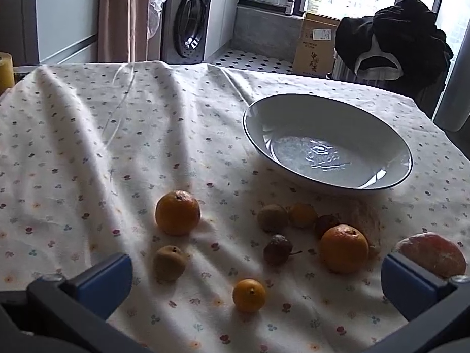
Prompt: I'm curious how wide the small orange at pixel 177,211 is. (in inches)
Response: Approximately 1.5 inches

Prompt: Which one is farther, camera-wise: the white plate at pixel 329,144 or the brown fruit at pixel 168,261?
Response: The white plate

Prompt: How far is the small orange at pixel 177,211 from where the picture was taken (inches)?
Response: Approximately 11.6 inches

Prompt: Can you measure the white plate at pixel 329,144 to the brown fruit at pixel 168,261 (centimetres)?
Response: Approximately 27.0 centimetres

